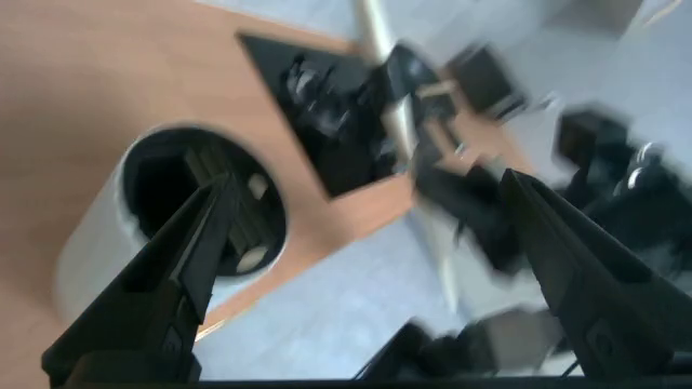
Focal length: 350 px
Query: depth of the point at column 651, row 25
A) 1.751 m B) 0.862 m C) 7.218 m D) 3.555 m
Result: A
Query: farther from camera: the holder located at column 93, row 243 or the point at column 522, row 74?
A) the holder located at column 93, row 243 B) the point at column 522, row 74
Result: B
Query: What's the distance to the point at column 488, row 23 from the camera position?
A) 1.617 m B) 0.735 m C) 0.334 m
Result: A
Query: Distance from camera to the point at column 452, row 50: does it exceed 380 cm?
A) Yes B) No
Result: B
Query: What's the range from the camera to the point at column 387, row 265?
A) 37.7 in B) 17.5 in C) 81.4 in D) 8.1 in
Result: C
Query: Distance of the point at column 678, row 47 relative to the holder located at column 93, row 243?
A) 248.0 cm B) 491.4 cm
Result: A
